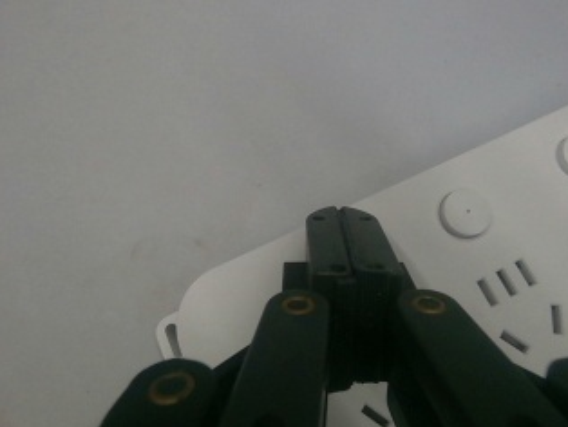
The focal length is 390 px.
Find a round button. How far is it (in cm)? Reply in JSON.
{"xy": [463, 210], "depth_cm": 11.4}
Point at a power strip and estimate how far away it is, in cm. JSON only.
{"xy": [530, 228], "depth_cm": 11.4}
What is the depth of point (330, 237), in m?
0.09
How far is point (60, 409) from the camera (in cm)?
12.8
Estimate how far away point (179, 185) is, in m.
0.15
